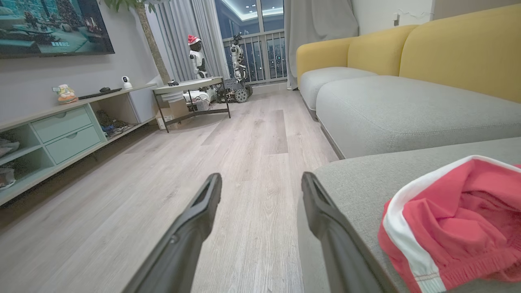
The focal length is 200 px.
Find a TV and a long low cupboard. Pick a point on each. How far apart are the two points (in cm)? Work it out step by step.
TV: at (53, 24), depth: about 150.1 cm
Long low cupboard: at (61, 134), depth: about 128.6 cm
Offset in the image plane: about 93.9 cm
Depth offset = 150.1 - 128.6 = 21.5 cm
Total distance = sqrt(offset in the image plane^2 + depth offset^2) = sqrt(93.9^2 + 21.5^2) = 96.3 cm
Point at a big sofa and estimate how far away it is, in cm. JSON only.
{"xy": [406, 106], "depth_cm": 71.2}
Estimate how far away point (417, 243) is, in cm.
18.8
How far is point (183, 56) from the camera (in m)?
3.22
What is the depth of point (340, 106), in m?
1.01
